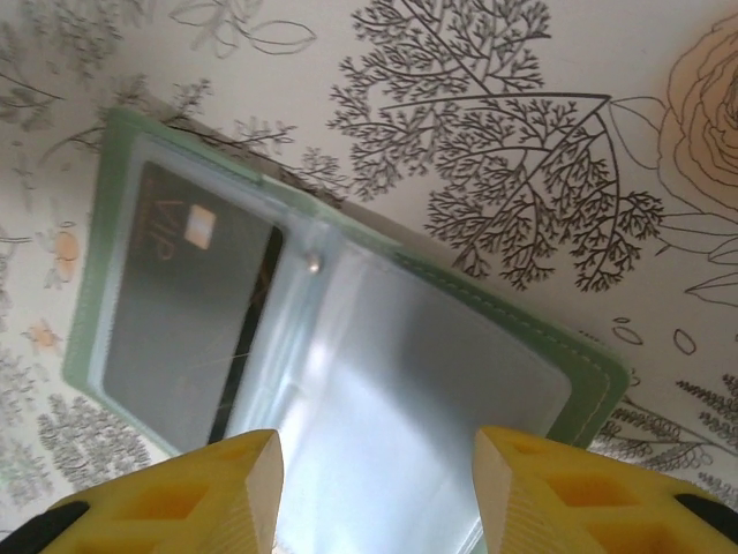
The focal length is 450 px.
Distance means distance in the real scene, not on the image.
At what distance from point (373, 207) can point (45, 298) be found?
150mm

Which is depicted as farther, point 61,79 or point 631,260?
point 61,79

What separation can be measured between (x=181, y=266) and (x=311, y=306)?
44 mm

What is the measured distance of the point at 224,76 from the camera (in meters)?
0.128

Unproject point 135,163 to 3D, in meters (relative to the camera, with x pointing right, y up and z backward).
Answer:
(-0.071, 0.034, -0.134)

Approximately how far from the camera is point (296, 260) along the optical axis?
0.385 feet

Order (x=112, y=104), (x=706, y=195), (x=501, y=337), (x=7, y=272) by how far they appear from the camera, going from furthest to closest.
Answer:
1. (x=7, y=272)
2. (x=112, y=104)
3. (x=501, y=337)
4. (x=706, y=195)

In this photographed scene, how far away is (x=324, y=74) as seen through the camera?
11.5cm

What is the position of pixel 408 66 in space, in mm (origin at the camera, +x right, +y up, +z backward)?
(9, 50, -106)

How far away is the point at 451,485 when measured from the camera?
114 millimetres

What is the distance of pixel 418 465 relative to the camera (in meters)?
0.116

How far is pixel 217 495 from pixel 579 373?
7.8 centimetres

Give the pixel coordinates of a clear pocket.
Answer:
(404, 394)

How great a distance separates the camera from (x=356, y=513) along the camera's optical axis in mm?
127

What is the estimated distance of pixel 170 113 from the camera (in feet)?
0.453

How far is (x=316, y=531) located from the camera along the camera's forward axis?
13.8 cm

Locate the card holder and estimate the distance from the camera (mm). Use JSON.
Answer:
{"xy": [582, 367], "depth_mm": 100}

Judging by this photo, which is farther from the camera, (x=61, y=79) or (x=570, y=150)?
(x=61, y=79)

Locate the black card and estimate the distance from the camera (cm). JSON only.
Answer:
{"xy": [186, 300], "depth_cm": 13.4}

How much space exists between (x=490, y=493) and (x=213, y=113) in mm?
121
